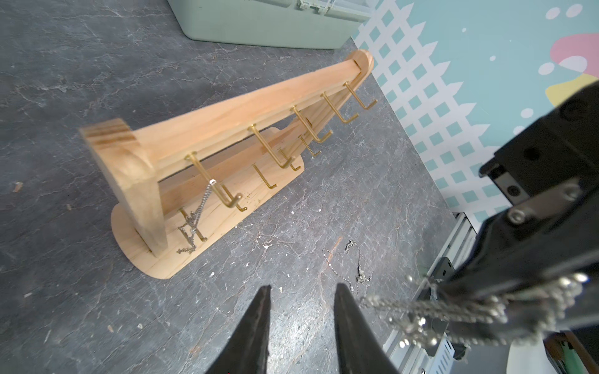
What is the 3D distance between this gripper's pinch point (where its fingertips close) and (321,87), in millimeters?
140

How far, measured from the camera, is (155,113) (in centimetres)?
26.9

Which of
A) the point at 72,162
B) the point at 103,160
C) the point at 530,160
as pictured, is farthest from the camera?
the point at 72,162

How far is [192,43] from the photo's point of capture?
338 millimetres

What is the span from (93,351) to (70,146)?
182 millimetres

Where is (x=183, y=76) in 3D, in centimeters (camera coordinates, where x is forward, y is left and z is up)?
(30.9, 17.4, 14.5)

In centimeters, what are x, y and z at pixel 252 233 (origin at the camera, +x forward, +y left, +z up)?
(27.8, 6.5, -6.5)

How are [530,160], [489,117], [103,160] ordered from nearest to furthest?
[103,160] < [530,160] < [489,117]

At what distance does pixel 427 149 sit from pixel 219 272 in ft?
2.142

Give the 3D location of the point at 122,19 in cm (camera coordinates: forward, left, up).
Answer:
(29.2, 25.1, 21.2)

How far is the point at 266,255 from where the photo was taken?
277mm

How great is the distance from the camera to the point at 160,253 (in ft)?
0.666

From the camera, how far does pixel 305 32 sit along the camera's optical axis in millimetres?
436

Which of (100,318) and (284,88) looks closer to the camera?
(284,88)

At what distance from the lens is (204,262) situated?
23.8 cm

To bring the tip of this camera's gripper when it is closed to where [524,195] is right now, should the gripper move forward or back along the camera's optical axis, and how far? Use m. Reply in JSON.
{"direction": "forward", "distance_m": 0.022}

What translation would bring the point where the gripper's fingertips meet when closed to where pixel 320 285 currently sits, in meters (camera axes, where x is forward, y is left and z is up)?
(0.206, -0.027, -0.089)

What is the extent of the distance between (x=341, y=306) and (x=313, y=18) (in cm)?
47.2

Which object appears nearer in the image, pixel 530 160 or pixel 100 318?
pixel 530 160

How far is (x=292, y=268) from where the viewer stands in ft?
0.947

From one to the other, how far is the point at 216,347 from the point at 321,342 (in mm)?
131

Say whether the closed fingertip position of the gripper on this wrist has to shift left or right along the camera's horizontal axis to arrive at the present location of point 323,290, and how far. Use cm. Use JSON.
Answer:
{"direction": "right", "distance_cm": 3.1}

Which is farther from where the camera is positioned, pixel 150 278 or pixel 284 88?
pixel 150 278

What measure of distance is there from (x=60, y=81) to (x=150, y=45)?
0.382 feet

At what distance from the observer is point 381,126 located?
555mm

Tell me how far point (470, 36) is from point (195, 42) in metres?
0.615

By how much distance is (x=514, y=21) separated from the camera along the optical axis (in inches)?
17.68
